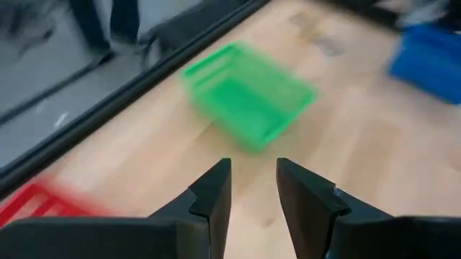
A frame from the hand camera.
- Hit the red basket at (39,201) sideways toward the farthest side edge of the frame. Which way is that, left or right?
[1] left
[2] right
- 2
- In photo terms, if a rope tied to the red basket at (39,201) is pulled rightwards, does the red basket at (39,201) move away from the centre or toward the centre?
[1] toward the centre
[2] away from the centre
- 1
